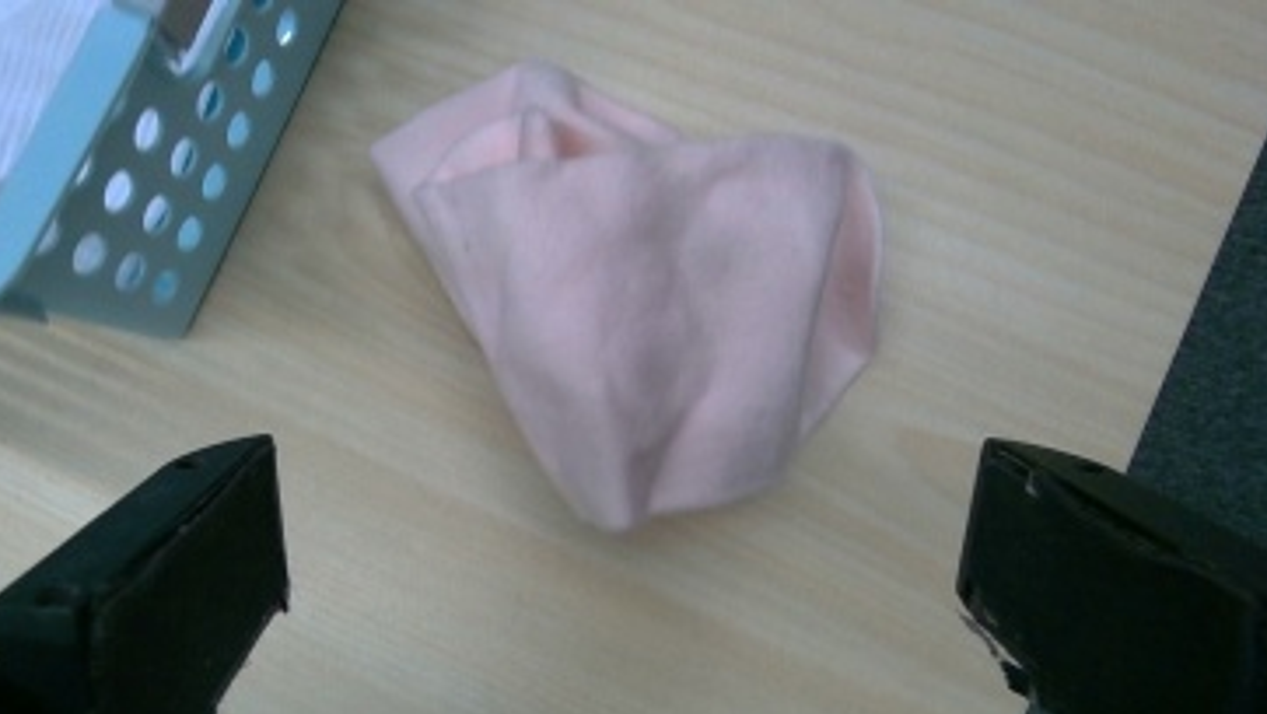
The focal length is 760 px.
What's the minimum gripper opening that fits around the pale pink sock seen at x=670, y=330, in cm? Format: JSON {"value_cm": 10.8}
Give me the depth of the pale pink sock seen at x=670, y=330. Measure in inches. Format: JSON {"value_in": 7.3}
